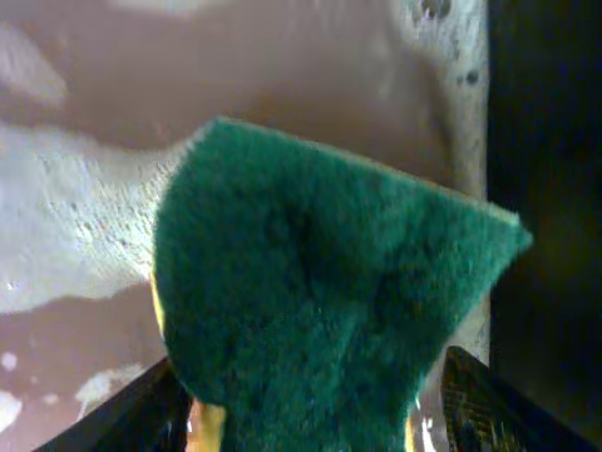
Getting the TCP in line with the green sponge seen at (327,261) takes 0.1 inches right and 1.1 inches up.
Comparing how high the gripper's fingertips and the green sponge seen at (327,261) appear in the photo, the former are lower.
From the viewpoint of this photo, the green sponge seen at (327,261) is 3.3 inches away.
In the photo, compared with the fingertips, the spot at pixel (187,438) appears lower.
